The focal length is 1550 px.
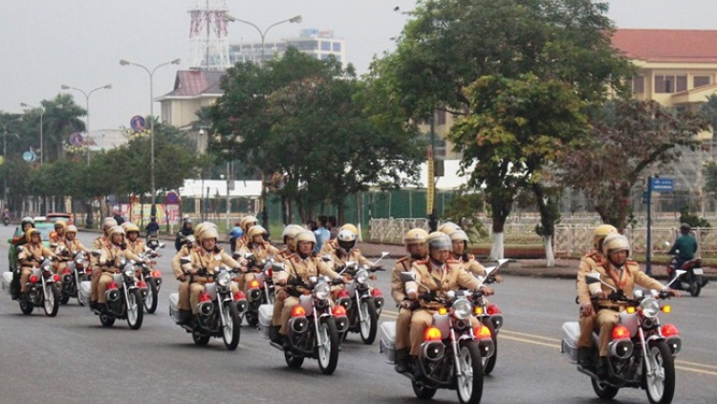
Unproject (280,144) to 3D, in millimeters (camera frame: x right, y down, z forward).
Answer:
(-3121, -2317, 62250)

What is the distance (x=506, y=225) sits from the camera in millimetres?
64500

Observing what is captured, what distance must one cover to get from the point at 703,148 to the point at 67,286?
19893 mm

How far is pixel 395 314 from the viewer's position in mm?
24797

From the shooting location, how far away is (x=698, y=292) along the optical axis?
1232 inches

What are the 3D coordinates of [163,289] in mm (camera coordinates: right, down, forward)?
(-4163, 1872, 33250)

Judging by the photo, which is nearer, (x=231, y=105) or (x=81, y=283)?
(x=81, y=283)

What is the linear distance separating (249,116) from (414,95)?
21399 mm

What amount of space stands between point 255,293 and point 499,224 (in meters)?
25.9

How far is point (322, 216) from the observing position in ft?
106

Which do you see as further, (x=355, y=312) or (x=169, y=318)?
(x=169, y=318)

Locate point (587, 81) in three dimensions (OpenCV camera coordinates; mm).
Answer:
(7041, -3689, 47781)

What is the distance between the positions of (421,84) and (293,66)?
20624 mm

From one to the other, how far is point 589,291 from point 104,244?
1177 centimetres

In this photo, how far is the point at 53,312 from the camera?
25.1m

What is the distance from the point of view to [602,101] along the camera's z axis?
47500 mm

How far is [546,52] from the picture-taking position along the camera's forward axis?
46.0m

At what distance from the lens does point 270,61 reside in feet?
226

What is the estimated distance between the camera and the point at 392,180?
213 ft

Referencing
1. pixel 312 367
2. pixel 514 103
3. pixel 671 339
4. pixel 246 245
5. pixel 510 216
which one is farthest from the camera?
pixel 510 216

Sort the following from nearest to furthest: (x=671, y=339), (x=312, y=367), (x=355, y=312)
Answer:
1. (x=671, y=339)
2. (x=312, y=367)
3. (x=355, y=312)

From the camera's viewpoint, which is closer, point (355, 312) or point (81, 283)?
point (355, 312)

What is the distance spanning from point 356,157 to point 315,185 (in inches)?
78.7
